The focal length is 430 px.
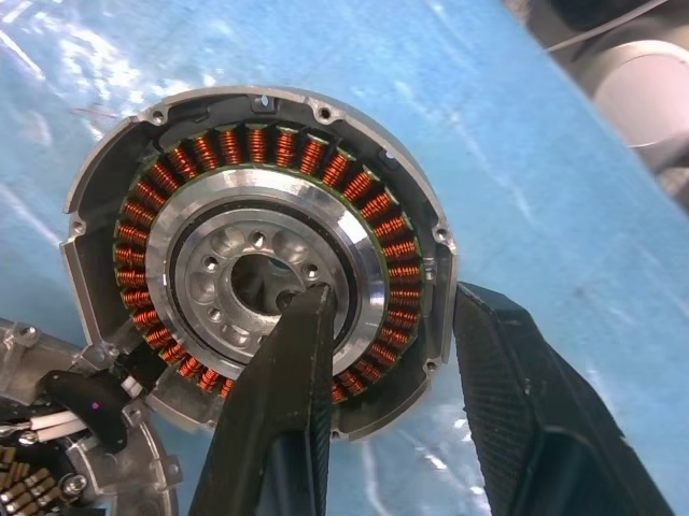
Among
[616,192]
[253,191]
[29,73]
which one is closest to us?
[253,191]

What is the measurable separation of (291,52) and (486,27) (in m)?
0.066

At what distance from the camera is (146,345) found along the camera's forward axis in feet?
0.317

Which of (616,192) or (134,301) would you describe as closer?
(134,301)

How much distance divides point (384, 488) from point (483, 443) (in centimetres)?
8.6

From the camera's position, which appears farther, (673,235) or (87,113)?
(673,235)

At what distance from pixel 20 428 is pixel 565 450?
105mm

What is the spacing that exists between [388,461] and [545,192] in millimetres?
107

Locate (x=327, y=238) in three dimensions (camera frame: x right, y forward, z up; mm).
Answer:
(-3, 86, 5)

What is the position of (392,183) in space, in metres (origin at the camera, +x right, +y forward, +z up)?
(0.009, 0.084, 0.016)

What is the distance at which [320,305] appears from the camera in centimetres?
7.8

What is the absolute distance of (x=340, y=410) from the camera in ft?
0.333

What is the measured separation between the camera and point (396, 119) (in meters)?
0.139

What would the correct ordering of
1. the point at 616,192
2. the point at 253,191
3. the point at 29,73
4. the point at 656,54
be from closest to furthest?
the point at 253,191
the point at 29,73
the point at 616,192
the point at 656,54

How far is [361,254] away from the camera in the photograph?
0.087m

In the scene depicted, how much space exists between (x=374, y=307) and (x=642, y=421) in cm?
12.8

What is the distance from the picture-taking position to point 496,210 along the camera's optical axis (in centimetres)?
14.3

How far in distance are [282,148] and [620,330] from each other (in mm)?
138

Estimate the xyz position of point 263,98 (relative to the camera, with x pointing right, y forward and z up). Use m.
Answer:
(-0.015, 0.080, 0.031)

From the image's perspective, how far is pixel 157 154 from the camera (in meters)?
0.086

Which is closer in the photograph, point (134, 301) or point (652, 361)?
point (134, 301)

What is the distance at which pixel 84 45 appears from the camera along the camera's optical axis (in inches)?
5.03

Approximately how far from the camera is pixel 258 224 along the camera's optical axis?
0.087 m
